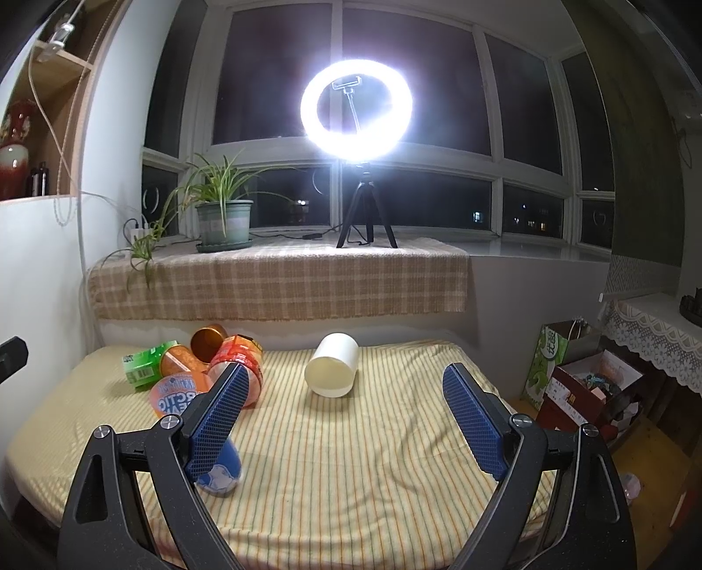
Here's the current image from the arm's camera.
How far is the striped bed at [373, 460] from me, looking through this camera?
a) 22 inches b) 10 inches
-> b
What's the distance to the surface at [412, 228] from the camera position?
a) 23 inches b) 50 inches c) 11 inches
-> b
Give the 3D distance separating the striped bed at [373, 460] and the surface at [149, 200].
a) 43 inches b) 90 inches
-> a
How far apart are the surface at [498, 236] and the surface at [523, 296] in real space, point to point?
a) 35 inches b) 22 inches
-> a
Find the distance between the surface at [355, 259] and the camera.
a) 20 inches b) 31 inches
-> a
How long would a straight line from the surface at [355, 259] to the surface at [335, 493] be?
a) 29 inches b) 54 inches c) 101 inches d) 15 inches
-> d
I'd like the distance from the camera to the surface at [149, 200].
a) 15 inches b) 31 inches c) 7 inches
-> b
